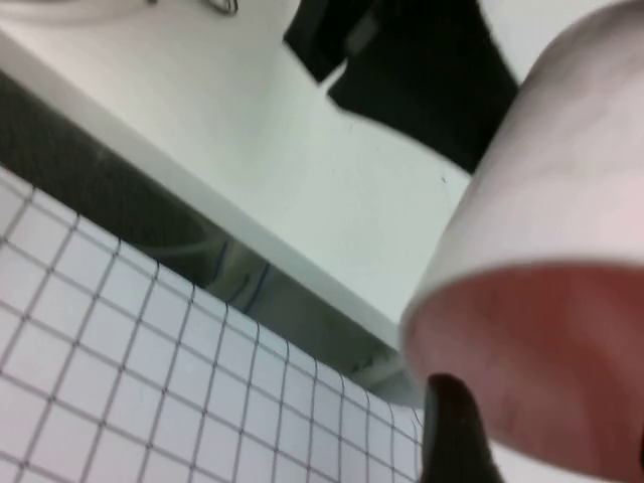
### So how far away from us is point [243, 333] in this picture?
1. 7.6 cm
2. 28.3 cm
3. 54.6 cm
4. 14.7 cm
3

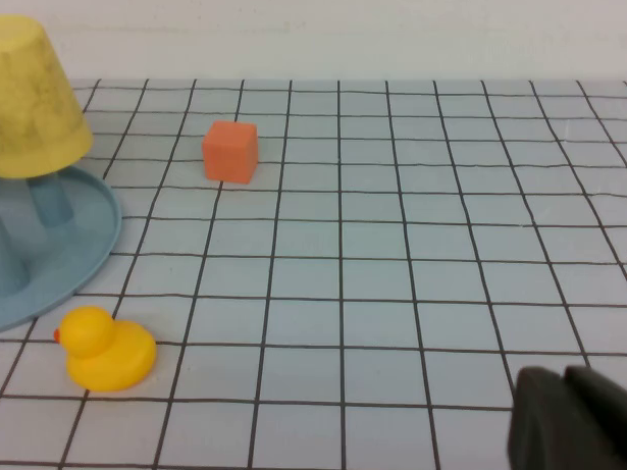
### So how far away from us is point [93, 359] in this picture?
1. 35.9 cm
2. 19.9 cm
1

